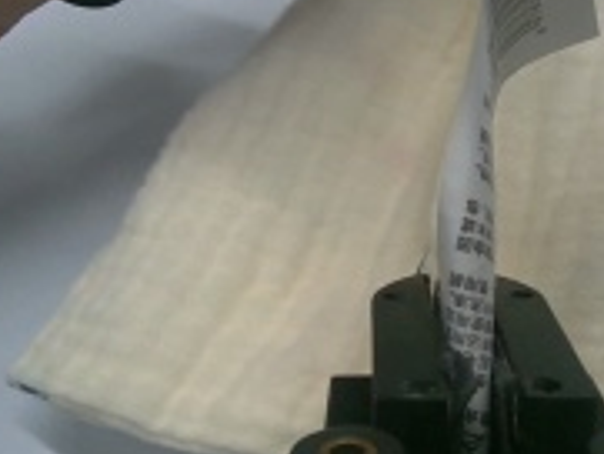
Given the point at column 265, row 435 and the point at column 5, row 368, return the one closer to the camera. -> the point at column 265, row 435
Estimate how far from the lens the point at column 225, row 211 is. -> 6.8 in
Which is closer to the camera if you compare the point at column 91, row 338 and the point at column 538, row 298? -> the point at column 538, row 298
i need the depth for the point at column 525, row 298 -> 3.8 in
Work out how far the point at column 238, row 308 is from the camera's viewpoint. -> 6.2 in
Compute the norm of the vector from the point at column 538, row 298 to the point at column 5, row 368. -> 5.5 in
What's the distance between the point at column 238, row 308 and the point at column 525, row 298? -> 2.9 in
